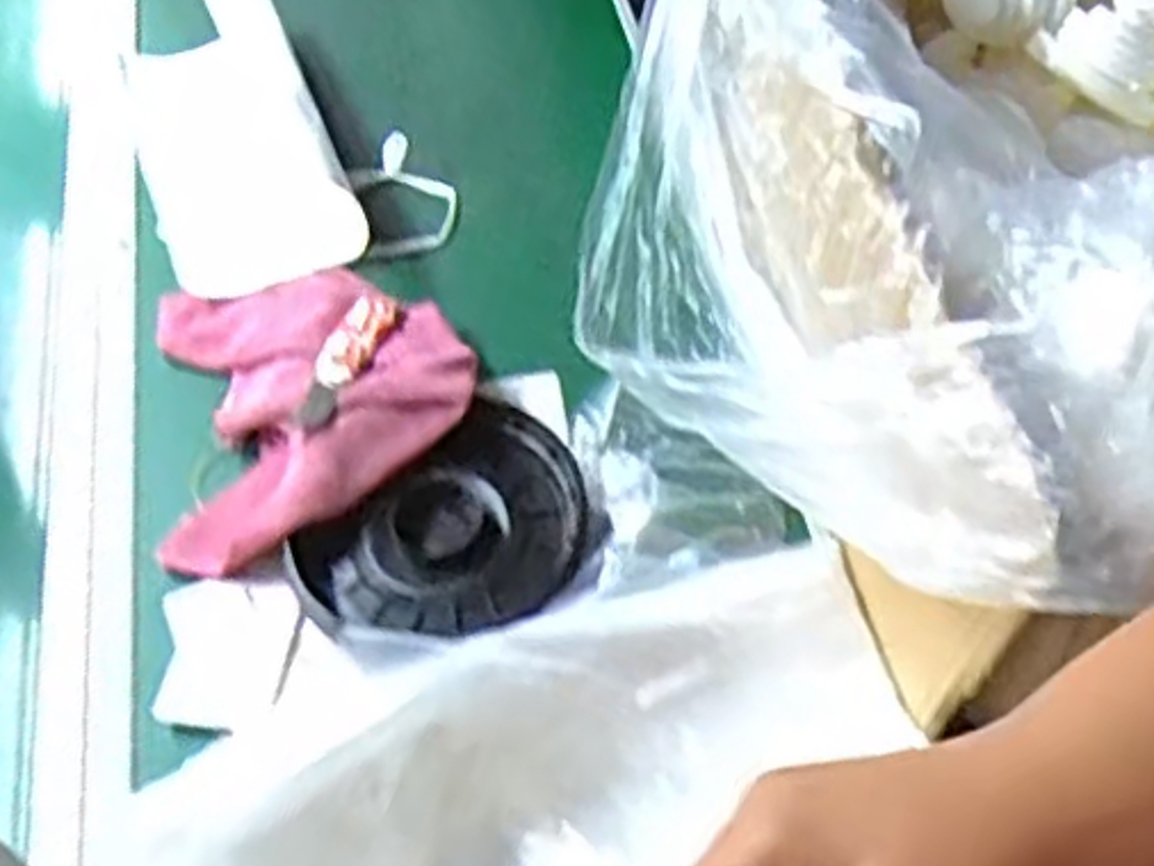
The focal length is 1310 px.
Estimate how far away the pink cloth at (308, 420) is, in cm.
67.9
